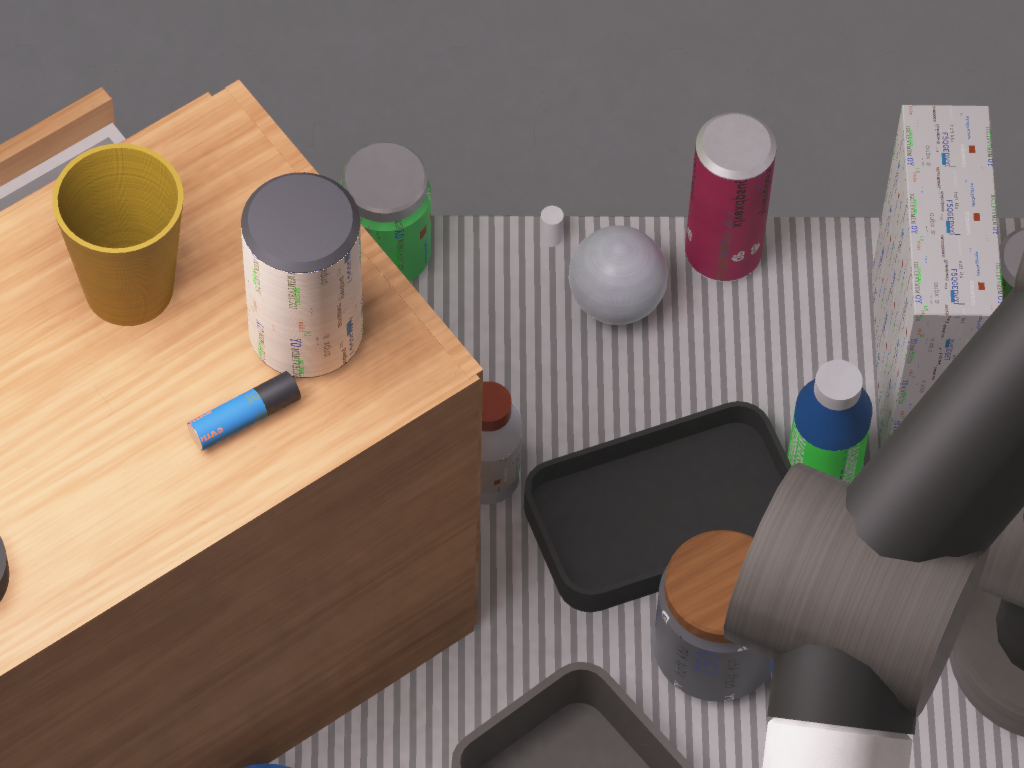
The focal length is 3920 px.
Where along the depth axis is the jar at (x=701, y=620), counting from the camera, in feet?
8.0
Is the cup at (x=121, y=229) less than 3.1 feet out from the lens? Answer yes or no.
no
How far away does the box at (x=933, y=252) sit from the point where this was shot, in feet?
8.0
Q: distance between the cap at (x=551, y=226) and the surface at (x=1016, y=254), in feet?
1.1
Could you figure out which of the surface at (x=694, y=236) and the surface at (x=529, y=38) is farther away?
surface at (x=529, y=38)
The surface at (x=281, y=274) vs the cap at (x=551, y=226): is the first one farther from the camera? Answer yes or no.
no
